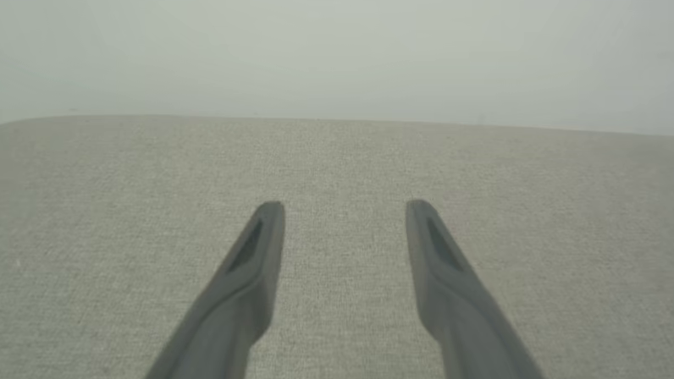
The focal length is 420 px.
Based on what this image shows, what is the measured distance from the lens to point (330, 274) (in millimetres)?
260

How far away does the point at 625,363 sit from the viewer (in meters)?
0.214

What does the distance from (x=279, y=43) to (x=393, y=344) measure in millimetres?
493

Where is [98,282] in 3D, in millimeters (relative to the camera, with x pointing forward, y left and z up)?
(252, 140, -54)

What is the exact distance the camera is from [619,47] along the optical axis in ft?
1.980

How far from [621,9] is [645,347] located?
556 mm

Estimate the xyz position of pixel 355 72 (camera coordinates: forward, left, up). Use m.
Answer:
(0.623, -0.028, 0.178)

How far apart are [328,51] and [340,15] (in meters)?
0.052

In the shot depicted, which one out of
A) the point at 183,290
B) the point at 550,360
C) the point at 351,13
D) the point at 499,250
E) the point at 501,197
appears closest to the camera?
the point at 550,360

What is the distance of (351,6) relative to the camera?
572 millimetres

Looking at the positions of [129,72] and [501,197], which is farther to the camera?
[129,72]

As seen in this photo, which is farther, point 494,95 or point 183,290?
point 494,95

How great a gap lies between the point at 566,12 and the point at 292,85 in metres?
0.415

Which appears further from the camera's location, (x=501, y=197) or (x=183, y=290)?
(x=501, y=197)

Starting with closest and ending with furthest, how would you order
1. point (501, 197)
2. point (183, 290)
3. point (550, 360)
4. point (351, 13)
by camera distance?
point (550, 360), point (183, 290), point (501, 197), point (351, 13)

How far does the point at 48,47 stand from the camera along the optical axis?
0.608m

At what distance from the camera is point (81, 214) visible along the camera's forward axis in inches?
12.17

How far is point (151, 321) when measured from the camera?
22.8cm

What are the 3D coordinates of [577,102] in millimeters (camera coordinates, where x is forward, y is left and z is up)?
(652, -391, 143)

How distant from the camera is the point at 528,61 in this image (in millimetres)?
615

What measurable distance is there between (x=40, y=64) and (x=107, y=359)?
590 millimetres

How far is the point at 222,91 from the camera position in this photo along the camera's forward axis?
641mm

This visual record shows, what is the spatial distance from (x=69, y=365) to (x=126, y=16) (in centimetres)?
52.4
